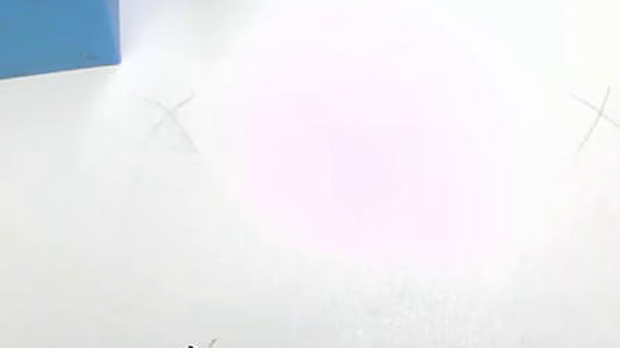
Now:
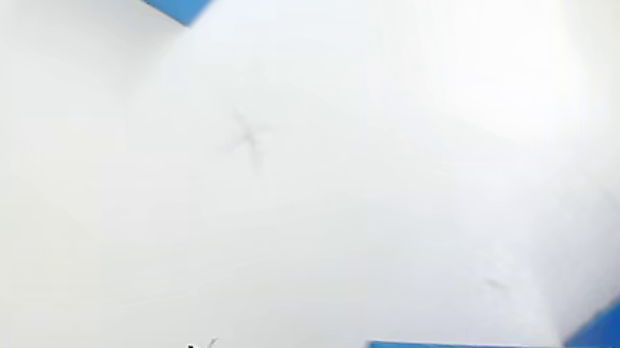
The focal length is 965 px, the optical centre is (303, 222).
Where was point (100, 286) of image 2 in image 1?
out of view
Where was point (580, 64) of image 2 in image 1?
out of view
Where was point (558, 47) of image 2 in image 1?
out of view
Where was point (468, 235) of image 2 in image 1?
out of view
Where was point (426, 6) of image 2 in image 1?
out of view
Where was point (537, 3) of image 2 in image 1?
out of view
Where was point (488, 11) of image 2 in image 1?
out of view
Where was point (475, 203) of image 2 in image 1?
out of view
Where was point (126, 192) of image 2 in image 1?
out of view
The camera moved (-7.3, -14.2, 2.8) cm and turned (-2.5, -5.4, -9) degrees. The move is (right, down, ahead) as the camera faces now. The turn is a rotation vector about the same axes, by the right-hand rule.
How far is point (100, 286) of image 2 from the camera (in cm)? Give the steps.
In image 1: out of view, so can't triangulate
Depth ≈ 22.3 cm
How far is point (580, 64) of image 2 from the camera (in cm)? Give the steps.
In image 1: out of view, so can't triangulate
Depth ≈ 24.5 cm
